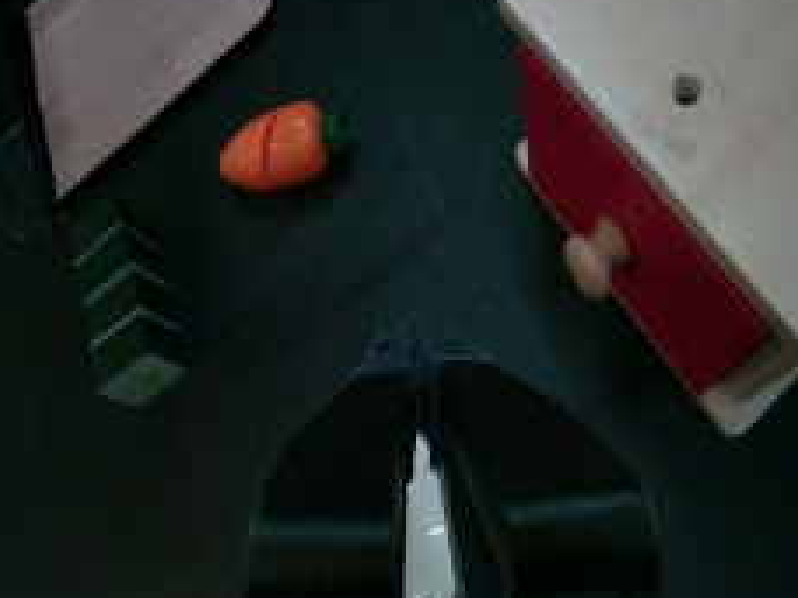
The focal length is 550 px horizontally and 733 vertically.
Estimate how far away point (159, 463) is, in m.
0.323
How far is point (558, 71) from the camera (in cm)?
19.7
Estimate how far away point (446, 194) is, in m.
0.318
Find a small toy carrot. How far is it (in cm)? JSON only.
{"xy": [292, 145], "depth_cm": 32.2}
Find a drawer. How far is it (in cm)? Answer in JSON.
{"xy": [684, 299], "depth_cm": 20.4}
